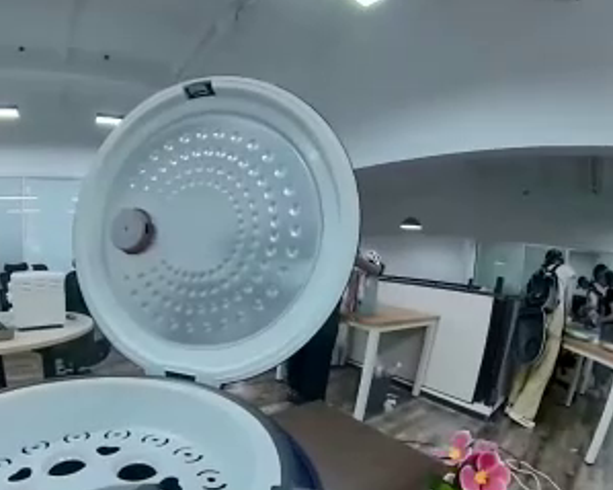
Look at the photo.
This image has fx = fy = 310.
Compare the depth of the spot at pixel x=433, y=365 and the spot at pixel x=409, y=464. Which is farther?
That's the spot at pixel x=433, y=365.
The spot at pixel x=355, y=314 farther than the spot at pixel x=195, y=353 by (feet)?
Looks like 6.6 ft.
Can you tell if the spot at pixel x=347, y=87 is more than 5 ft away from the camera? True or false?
true
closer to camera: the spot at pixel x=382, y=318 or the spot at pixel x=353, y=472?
The spot at pixel x=353, y=472 is nearer the lens.
